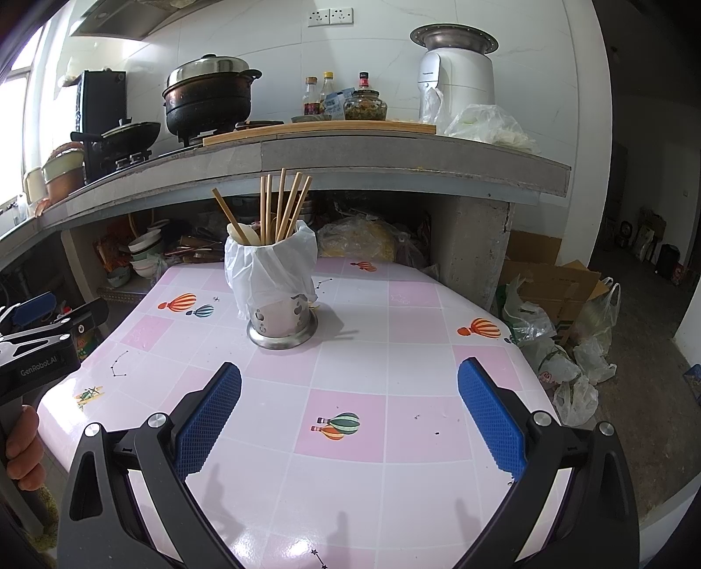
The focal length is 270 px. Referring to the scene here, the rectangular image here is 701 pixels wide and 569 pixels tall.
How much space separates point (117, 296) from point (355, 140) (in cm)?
101.2

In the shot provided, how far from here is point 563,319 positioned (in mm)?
815

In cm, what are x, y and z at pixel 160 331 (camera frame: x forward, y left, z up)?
(41.5, 35.3, -7.9)

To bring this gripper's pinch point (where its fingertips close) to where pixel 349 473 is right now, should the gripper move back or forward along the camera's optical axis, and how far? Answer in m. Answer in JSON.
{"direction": "forward", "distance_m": 0.101}

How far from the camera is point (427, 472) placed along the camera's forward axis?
0.742 feet

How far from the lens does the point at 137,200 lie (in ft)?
1.693

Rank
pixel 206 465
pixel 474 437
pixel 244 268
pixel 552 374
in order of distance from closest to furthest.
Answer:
pixel 206 465
pixel 474 437
pixel 244 268
pixel 552 374

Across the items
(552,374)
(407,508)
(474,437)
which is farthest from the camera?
(552,374)

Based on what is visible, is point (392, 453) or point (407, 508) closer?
point (407, 508)

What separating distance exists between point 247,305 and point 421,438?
0.923ft

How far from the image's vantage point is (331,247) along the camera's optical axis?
0.662 metres

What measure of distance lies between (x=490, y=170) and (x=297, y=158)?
0.342 m

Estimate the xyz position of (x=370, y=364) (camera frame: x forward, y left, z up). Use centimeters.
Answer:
(36.6, -3.3, -10.5)

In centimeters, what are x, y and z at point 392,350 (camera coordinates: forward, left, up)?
(38.9, -6.7, -9.0)

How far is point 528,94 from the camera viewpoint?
26.45 inches

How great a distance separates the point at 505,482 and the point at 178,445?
1.005 feet

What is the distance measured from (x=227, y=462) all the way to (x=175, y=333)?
0.277 metres

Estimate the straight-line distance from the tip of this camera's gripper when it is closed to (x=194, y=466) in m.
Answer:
0.086

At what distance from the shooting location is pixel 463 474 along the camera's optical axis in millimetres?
216

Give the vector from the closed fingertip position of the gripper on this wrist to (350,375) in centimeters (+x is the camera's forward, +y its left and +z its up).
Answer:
(22.1, -0.3, -8.0)

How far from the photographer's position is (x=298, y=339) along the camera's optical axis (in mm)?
402

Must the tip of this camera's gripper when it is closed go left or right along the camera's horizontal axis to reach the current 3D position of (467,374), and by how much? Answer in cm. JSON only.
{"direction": "right", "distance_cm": 4.8}

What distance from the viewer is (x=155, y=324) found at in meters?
0.431

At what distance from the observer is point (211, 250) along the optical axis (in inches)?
29.35

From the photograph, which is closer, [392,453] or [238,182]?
[392,453]

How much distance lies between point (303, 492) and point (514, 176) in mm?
569
